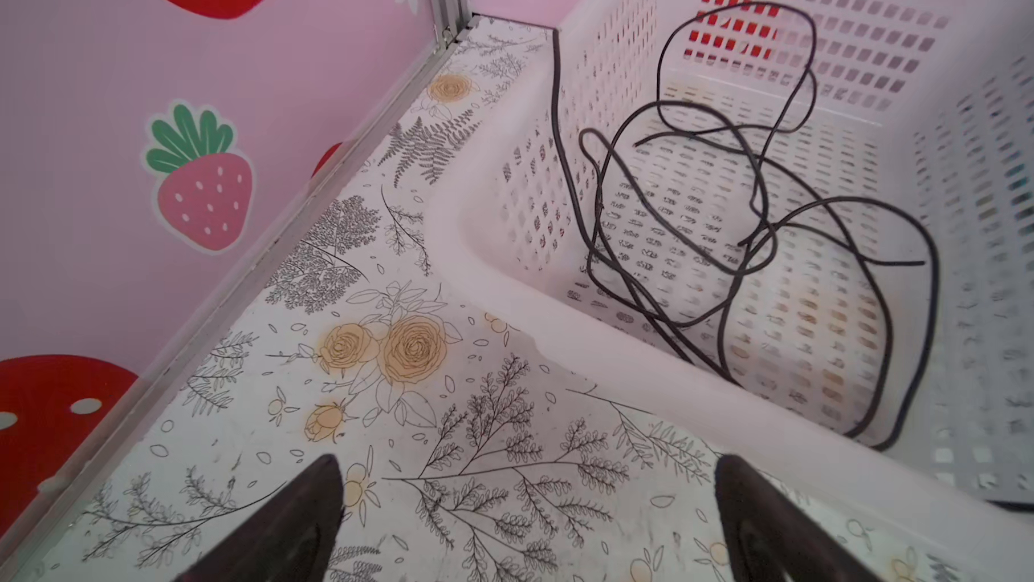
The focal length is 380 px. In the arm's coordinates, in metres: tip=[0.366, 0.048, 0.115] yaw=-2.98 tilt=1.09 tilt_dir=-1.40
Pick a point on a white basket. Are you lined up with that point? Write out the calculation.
White basket: at (952, 126)
Spot straight below the gripper: (534, 514)
Gap right in the picture ≈ 0.285 m
Gap up in the picture ≈ 0.200 m
Picture right, in the arm's axes = (cos(yaw), sin(yaw)) = (cos(-2.98), sin(-2.98)) = (-0.987, -0.161)
Picture up, in the arm's axes = (-sin(yaw), cos(yaw)) = (0.161, -0.987)
Move = gap right · picture right + gap up · picture up = 0.285 · (-0.987, -0.161) + 0.200 · (0.161, -0.987) = (-0.249, -0.243) m
New position = tip + move = (0.366, 0.048) + (-0.249, -0.243) = (0.117, -0.195) m
Distance to move = √((-0.249)² + (-0.243)²) = 0.348 m
Lined up (within 0.02 m)? 0.348 ≥ 0.02, so no
